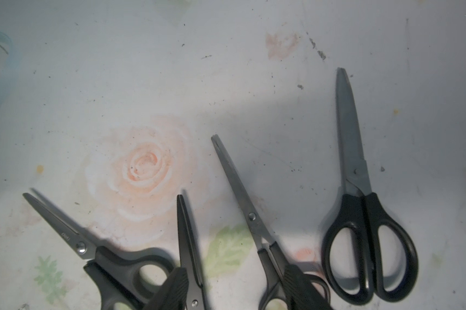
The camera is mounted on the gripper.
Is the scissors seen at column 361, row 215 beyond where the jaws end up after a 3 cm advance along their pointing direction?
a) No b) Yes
b) Yes
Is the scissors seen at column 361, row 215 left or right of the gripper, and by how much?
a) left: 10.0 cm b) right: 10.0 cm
b) right: 10.0 cm
